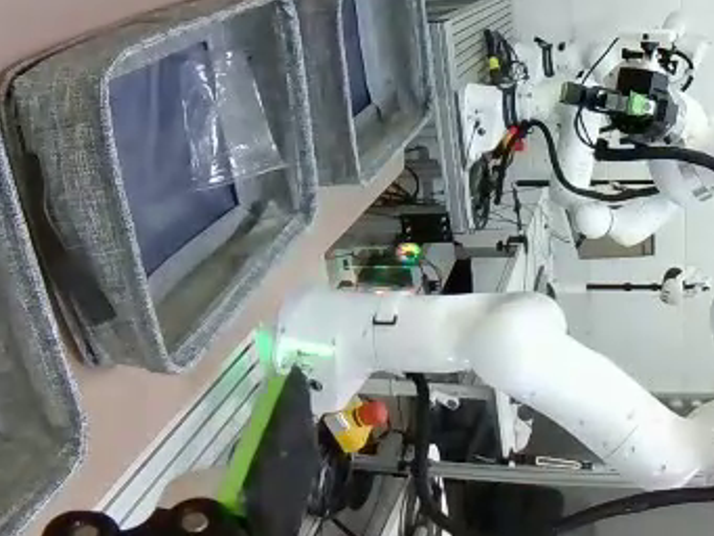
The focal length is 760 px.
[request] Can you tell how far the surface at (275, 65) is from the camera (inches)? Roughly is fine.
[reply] 26
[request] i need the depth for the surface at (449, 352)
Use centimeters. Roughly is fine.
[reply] 100
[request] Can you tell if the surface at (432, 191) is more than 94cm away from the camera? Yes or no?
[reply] yes
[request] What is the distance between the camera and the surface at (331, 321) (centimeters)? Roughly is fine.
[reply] 106
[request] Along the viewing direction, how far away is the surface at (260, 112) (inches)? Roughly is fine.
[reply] 27
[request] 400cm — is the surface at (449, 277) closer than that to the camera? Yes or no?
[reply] yes
